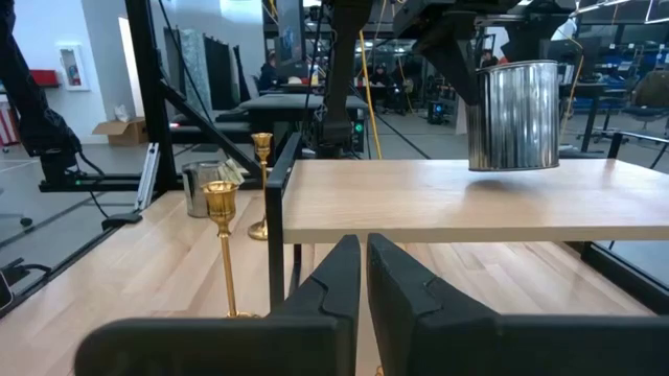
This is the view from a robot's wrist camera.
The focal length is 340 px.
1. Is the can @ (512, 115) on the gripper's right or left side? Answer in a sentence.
The can @ (512, 115) is positioned to the gripper's right.
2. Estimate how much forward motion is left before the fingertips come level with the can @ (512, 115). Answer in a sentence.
The gripper's remaining advance to be level with the can @ (512, 115) is 195 mm.
